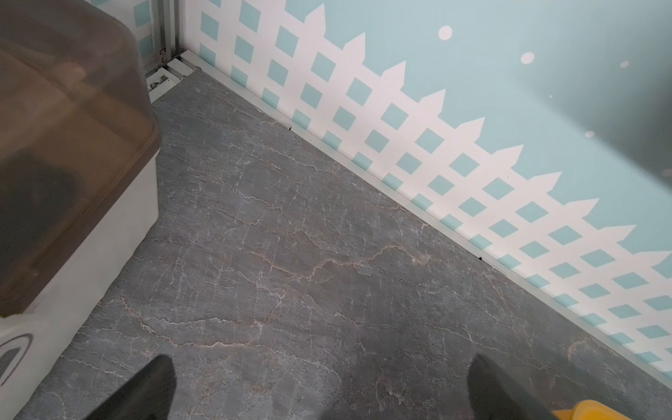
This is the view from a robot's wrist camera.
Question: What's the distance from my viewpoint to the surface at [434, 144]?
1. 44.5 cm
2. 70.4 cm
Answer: 1. 44.5 cm

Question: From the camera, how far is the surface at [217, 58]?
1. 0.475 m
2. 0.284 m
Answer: 1. 0.475 m

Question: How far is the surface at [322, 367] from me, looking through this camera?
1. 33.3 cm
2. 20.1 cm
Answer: 1. 33.3 cm

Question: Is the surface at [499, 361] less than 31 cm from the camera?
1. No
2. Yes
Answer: 1. No

